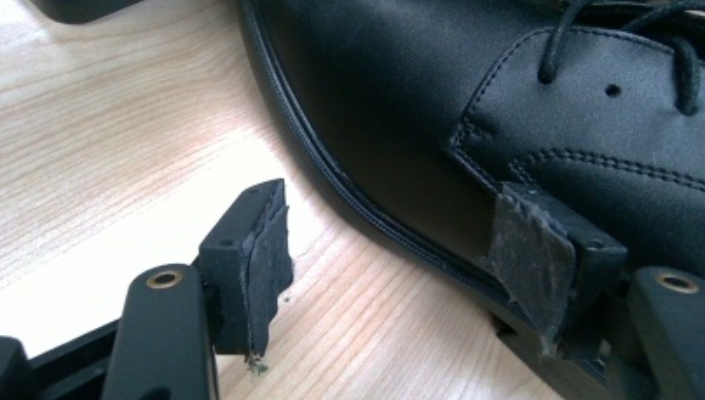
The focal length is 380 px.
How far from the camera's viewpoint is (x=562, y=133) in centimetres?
9.4

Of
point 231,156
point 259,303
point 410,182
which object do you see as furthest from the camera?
point 231,156

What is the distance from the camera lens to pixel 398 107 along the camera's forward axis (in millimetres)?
128

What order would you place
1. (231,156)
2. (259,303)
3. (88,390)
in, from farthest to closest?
(231,156) > (259,303) > (88,390)

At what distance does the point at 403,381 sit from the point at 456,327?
0.032 metres

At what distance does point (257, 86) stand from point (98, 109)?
62 mm

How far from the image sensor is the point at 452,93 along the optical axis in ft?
0.357

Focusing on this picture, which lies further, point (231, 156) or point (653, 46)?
point (231, 156)

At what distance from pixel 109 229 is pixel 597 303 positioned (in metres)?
0.145

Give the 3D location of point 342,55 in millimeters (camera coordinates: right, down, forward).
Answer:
(-4, -52, 137)

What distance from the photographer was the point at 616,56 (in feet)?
0.293

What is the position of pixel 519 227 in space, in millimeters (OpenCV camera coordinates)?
(38, 6, 87)

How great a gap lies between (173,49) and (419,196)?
4.85 inches

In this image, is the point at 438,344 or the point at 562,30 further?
the point at 438,344

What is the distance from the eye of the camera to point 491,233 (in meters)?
0.109

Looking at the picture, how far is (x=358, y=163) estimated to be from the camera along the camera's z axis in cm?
14.4

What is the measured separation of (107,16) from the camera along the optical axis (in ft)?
0.524

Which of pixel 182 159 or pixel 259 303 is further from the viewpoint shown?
pixel 182 159

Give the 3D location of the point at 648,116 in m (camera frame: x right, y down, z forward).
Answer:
(0.067, -0.019, 0.086)

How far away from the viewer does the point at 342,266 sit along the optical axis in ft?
0.500

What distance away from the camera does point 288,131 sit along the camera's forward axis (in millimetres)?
154

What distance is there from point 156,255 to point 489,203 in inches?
4.41

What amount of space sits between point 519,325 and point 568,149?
0.071m
